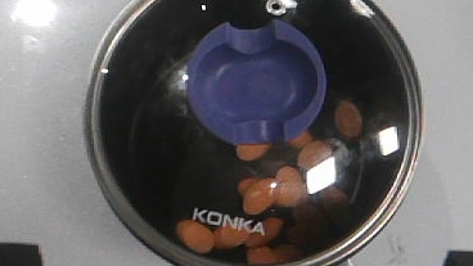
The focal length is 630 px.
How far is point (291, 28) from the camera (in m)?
0.279
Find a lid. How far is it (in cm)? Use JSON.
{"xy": [255, 116], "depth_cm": 27.4}
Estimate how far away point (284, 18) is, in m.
0.354
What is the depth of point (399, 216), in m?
0.398
